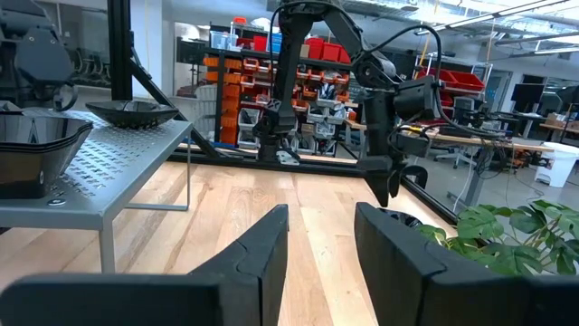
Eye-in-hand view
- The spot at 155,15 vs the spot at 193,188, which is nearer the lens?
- The spot at 193,188
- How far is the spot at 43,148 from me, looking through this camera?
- 0.5 ft
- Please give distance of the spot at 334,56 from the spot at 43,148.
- 7.5 ft
